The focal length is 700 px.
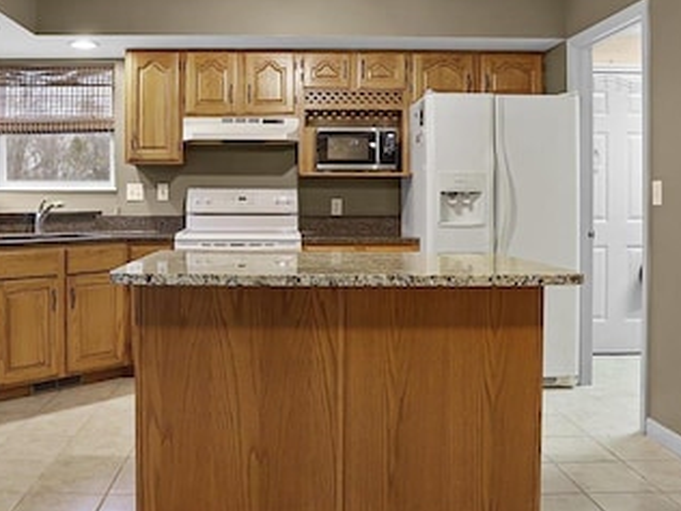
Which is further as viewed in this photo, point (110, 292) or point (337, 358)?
point (110, 292)

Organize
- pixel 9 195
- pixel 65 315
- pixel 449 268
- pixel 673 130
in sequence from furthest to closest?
pixel 9 195
pixel 65 315
pixel 673 130
pixel 449 268

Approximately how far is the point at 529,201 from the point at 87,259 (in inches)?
105

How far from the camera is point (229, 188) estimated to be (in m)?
4.94

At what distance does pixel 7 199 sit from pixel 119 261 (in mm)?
1187

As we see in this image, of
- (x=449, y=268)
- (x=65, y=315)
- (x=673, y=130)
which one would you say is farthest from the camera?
(x=65, y=315)

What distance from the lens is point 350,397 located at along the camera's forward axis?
8.04 ft

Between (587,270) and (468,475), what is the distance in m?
2.37

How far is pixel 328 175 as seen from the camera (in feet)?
15.9

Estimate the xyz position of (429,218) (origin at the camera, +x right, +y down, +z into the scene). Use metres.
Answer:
(0.52, -0.23, 4.25)

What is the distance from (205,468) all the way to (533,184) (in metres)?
2.70

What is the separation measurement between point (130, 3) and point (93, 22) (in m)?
0.26

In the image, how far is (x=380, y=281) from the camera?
2.22 m

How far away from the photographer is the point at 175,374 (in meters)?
2.39

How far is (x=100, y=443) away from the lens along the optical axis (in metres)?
3.28

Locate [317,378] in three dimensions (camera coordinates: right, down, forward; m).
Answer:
(-0.08, 0.41, 2.43)

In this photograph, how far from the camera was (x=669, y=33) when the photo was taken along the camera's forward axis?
331 cm

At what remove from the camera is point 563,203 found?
429 centimetres

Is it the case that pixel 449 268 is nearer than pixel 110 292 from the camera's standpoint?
Yes

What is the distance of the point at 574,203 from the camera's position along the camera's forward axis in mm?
4296

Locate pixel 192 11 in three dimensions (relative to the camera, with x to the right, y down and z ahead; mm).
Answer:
(-922, -1516, 4214)

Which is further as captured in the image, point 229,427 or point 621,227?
point 621,227

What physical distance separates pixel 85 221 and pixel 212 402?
2.91 metres
